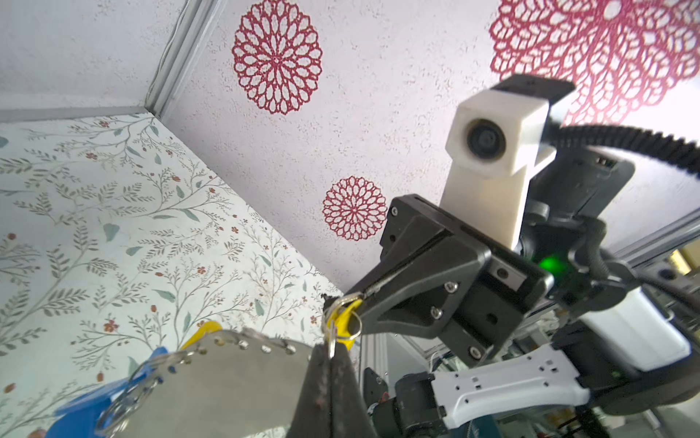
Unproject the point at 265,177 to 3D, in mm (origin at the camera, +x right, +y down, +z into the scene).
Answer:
(-171, -98, 663)

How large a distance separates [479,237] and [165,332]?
1.255 ft

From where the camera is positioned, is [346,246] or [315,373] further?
[346,246]

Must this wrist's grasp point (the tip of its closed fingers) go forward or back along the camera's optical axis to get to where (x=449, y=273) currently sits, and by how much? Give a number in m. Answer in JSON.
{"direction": "forward", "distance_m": 0.042}

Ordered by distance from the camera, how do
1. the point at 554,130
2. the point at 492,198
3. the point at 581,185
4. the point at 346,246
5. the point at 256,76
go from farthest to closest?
1. the point at 346,246
2. the point at 256,76
3. the point at 581,185
4. the point at 492,198
5. the point at 554,130

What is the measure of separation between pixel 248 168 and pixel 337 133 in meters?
0.256

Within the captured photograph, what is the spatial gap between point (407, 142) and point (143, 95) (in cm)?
62.8

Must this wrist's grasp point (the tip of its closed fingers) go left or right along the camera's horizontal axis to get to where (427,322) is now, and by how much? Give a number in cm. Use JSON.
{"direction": "right", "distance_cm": 6.5}

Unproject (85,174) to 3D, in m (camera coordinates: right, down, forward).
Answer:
(-0.376, -0.062, 0.378)

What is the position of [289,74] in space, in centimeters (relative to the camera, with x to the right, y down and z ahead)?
(-9.0, -30.4, 56.0)

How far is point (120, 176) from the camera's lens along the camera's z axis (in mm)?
417

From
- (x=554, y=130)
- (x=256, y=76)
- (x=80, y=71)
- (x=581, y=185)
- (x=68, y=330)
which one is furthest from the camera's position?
(x=256, y=76)

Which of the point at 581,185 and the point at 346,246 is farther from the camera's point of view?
the point at 346,246

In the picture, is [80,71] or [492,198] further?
[80,71]

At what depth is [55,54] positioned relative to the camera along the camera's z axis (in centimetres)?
38.1

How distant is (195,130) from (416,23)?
0.567 meters

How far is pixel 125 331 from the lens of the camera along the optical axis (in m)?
0.299

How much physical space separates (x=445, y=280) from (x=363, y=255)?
568 millimetres

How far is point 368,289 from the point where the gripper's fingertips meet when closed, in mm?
45

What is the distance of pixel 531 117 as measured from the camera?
106mm

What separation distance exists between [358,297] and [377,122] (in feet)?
1.672

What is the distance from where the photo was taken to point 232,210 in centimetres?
56.7

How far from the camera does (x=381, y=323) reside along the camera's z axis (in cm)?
13.5

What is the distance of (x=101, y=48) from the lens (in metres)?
0.432

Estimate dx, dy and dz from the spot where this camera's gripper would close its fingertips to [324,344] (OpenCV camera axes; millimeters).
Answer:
(-1, -6, -2)

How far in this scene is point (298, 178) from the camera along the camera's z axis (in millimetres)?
649

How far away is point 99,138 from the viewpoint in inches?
17.08
